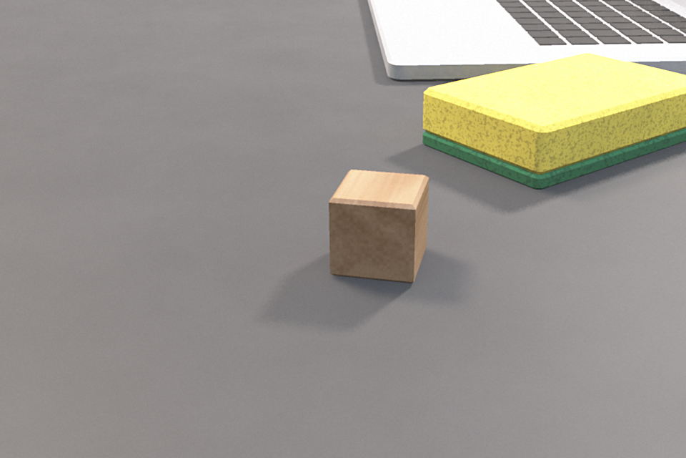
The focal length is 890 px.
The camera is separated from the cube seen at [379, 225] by 27 centimetres.
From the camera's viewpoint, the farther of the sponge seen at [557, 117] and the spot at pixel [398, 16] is the spot at pixel [398, 16].
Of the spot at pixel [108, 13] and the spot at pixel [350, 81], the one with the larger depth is the spot at pixel [108, 13].
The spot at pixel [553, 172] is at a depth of 35 centimetres.
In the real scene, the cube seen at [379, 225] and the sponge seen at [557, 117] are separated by 11 centimetres, point to point.
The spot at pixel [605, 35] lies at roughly 54 centimetres from the camera.
